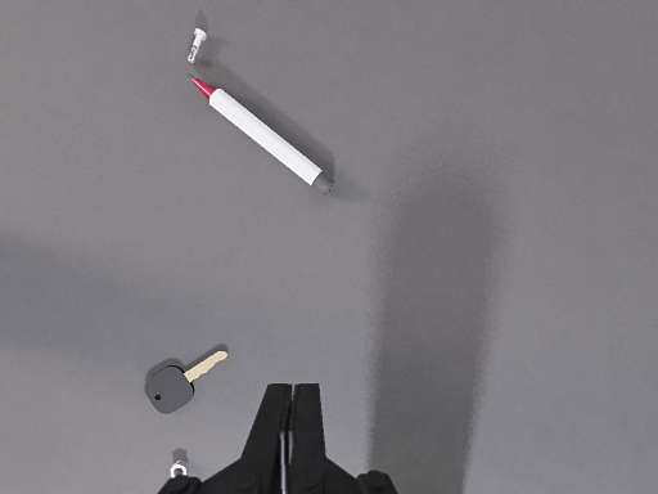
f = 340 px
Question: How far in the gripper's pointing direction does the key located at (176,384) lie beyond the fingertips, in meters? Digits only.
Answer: 0.101

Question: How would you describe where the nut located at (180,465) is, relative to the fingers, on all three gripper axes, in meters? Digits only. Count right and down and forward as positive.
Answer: (-0.084, 0.101, 0.092)

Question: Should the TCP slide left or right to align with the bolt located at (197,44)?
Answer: left

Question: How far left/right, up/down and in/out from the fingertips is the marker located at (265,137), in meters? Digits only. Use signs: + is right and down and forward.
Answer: (-0.025, -0.113, 0.114)

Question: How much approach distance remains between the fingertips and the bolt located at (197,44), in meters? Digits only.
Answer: 0.127

